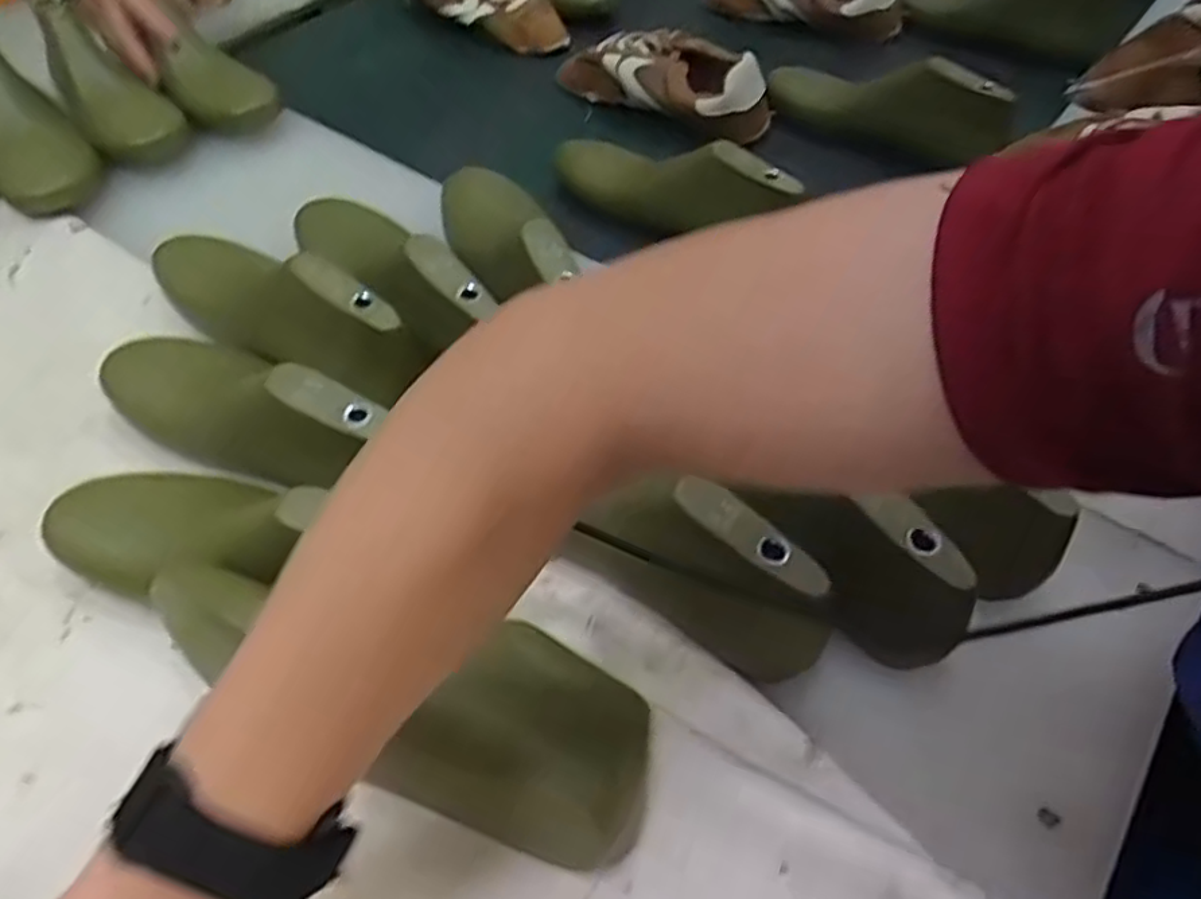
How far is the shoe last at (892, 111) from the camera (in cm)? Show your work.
Edge pixels: (773, 70), (1010, 139)
Physical size parallel to the image plane ≈ 25.0 cm
Apparent size = sqrt((1010 - 773)^2 + (139 - 70)^2) = 247 px
Focal length ≈ 790 px
Distance from the camera = focal length * physical size / apparent size = 790 * 25.0 / 247 = 80.0 cm
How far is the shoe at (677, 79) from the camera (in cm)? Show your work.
Edge pixels: (563, 62), (771, 124)
Physical size parallel to the image plane ≈ 23.2 cm
Apparent size = sqrt((771 - 563)^2 + (124 - 62)^2) = 217 px
Distance from the camera = focal length * physical size / apparent size = 790 * 23.2 / 217 = 84.5 cm
